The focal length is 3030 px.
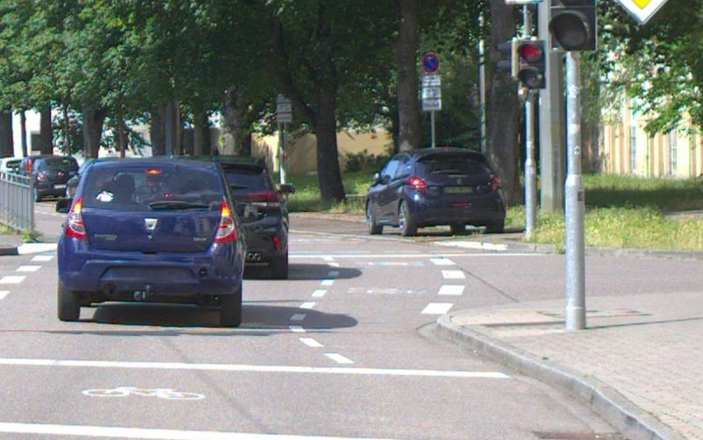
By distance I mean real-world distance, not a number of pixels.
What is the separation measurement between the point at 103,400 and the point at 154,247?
901 centimetres

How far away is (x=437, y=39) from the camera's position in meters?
66.2

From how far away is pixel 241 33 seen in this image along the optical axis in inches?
2842

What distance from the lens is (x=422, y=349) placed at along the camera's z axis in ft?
80.4

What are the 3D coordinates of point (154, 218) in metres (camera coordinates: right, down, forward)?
(-1.76, -0.01, 27.04)

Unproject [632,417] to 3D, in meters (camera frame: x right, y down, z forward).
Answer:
(1.71, 1.20, 18.64)

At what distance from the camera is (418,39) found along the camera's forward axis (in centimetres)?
6635

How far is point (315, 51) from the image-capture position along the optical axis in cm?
7598

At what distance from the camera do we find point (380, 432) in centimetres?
1707

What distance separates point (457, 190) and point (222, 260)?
22.9 meters

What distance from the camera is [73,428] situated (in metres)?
16.4

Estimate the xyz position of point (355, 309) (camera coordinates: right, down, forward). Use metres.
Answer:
(0.04, 0.88, 30.07)

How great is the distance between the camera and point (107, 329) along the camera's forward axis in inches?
1003

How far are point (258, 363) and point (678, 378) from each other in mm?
3324

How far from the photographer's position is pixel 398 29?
66432 mm
